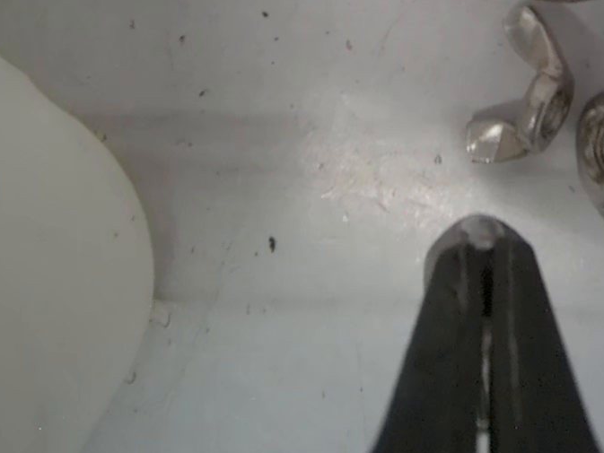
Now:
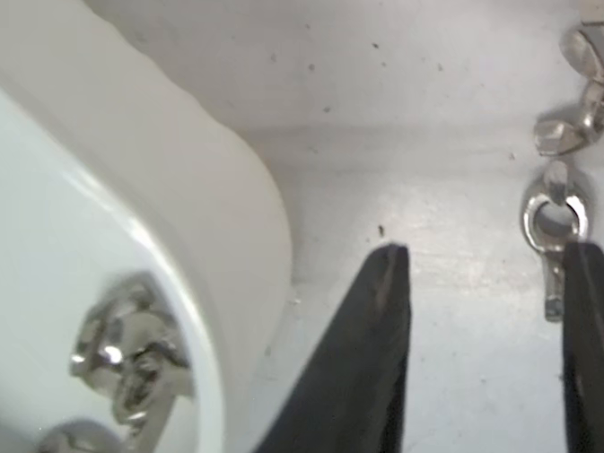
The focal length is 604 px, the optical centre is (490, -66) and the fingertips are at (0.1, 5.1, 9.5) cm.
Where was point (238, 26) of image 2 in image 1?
out of view
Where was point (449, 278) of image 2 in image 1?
[356, 304]
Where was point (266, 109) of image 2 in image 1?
[124, 90]
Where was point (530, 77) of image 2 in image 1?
[464, 62]
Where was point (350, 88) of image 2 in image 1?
[232, 67]
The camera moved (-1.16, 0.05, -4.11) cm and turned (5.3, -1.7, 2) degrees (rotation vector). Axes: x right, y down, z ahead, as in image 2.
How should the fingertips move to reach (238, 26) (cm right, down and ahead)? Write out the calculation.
Same point in image 1: out of view, so can't triangulate
Depth: about 17.5 cm
Right of the camera: about -7.3 cm
Down from the camera: about 2.5 cm
Offset = (right, down, depth) - fingertips = (-7.3, 2.5, 17.5) - (0.1, 5.1, 9.5) = (-7.4, -2.6, 8.0) cm
Would closing now pinch that exact spot? no
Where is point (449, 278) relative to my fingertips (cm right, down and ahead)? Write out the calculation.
Same point in image 1: (356, 304)
Lens distortion: small
With the camera's turn undone = (356, 304) rotated by (-5.3, 1.7, -2) degrees = (381, 388)
Shift in y = 388 - 278 = 110 px
Pixels from centre = 388 - (-66) = 454 px
Depth = (focal length * move down - pixels from centre * move ahead) / shift = (604 * 0.05 - 454 * (-4.11)) / 110 = (30.2 - (-1865.94)) / 110 = 1896.14 / 110 = 17.2 cm
Right of the camera: about -1.2 cm
Down from the camera: about 9.1 cm
Offset = (right, down, depth) - fingertips = (-1.2, 9.1, 17.2) - (0.1, 5.1, 9.5) = (-1.3, 4.0, 7.7) cm
Would closing now pinch that exact spot? no
